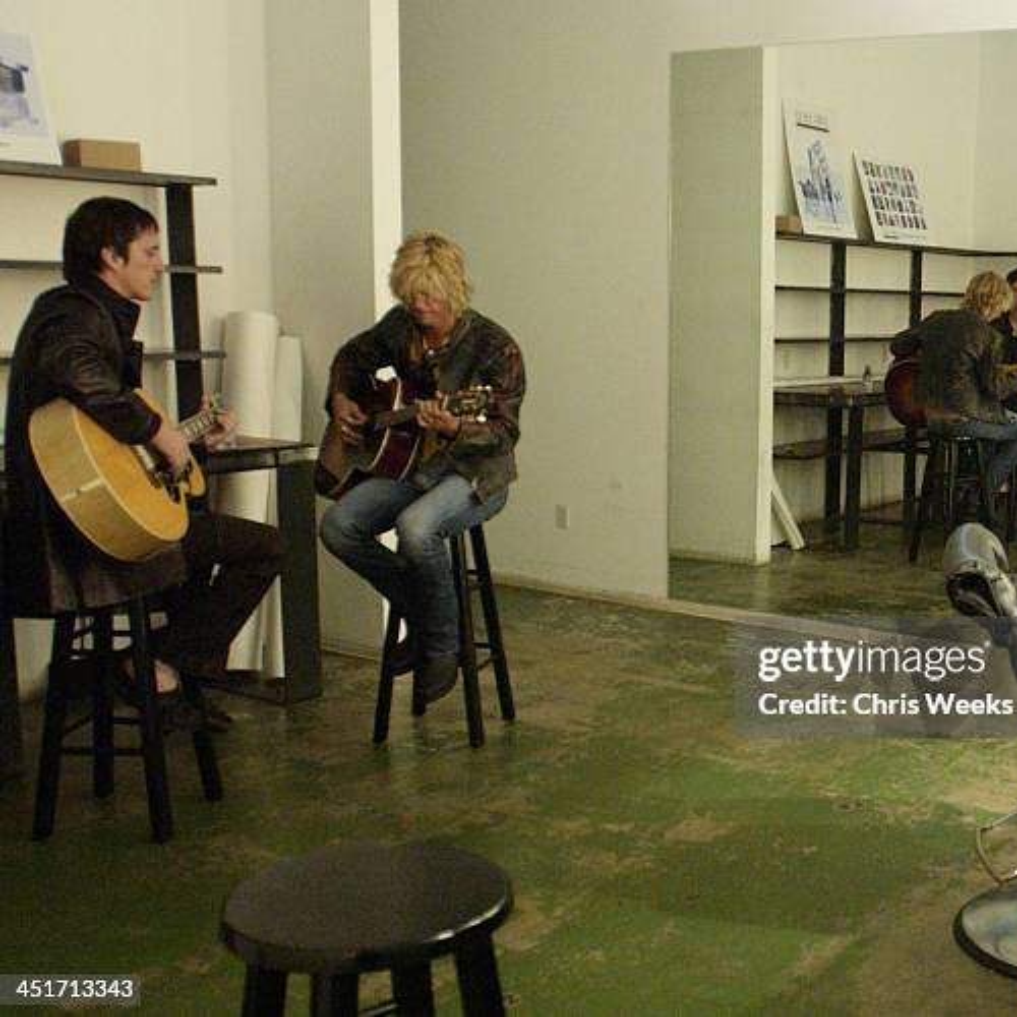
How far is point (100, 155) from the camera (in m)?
4.836
